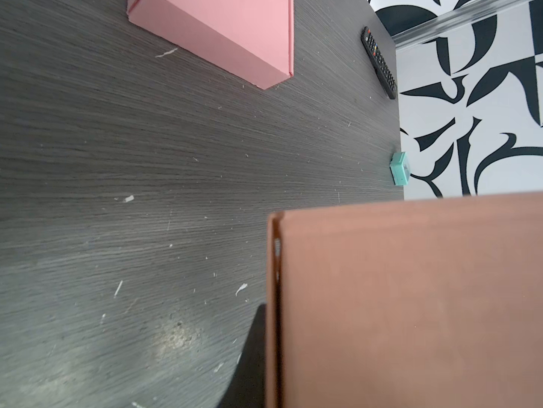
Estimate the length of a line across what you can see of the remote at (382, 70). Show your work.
Real size: about 17.6 cm
Edge pixels: (362, 30), (395, 97)
Size in the image = sqrt((395 - 362)^2 + (97 - 30)^2) = 75 px
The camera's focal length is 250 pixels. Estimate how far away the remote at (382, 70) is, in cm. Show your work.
Depth = focal length * real size / size in the image = 250 * 17.6 / 75 = 58.7 cm
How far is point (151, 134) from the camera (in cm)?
19.8
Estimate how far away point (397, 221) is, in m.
0.057
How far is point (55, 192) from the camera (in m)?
0.152
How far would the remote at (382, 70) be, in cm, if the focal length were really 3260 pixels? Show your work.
Depth = focal length * real size / size in the image = 3260 * 17.6 / 75 = 765.0 cm
